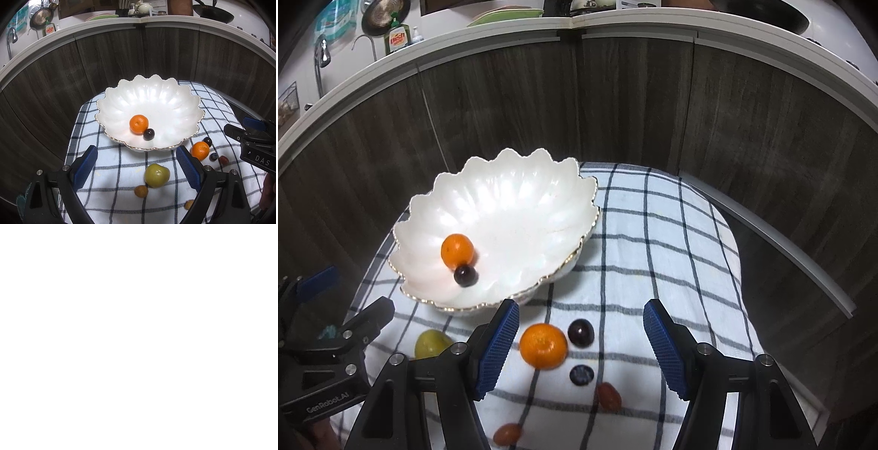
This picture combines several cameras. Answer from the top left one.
The estimated depth of the bowl at column 172, row 96 from the camera is 13 inches.
From the image, the width of the grape at column 148, row 133 is estimated at 1 inch.
Along the camera's viewing axis, the grape at column 148, row 133 is 9 inches out.
The estimated depth of the mandarin at column 138, row 124 from the camera is 10 inches.
